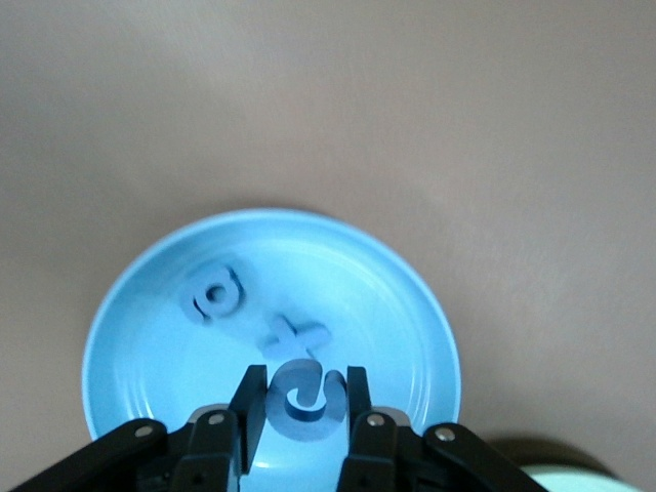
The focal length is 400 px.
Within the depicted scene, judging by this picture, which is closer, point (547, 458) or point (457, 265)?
point (457, 265)

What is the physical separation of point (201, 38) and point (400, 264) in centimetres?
15.4

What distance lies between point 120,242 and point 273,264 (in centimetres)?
8.6

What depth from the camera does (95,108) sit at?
207mm

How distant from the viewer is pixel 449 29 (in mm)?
206

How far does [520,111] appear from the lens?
214 millimetres

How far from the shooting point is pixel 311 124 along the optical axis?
0.21 metres

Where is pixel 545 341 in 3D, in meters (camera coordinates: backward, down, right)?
(-0.237, 0.055, 0.129)

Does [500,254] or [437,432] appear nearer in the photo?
[437,432]

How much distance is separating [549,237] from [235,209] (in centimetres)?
17.9

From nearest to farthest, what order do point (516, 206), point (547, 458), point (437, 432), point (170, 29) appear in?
point (437, 432), point (170, 29), point (516, 206), point (547, 458)

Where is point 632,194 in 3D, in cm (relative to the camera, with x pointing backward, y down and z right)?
(-22.3, -3.2, 17.1)

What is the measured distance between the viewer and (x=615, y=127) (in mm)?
217

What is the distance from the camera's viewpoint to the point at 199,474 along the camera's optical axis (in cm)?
8.8

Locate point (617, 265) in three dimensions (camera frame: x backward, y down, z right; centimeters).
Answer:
(-23.0, 0.9, 16.8)

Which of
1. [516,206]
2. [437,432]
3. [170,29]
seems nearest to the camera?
[437,432]

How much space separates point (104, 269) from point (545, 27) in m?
0.27

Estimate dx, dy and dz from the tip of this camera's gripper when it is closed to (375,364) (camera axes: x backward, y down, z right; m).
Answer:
(-0.065, 0.004, 0.036)

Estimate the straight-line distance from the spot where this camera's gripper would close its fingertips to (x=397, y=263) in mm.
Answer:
78

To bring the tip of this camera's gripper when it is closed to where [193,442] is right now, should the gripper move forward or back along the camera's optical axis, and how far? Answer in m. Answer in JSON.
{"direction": "back", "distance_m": 0.058}

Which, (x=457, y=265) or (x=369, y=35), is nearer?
(x=369, y=35)

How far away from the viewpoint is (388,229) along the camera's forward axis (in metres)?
0.22

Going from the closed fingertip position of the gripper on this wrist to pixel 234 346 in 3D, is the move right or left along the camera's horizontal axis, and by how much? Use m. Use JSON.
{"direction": "left", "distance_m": 0.045}

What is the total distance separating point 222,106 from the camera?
0.21m

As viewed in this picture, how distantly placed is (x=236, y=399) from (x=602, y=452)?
9.83 inches

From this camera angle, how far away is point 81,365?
0.757 ft

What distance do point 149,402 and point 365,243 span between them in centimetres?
15.4
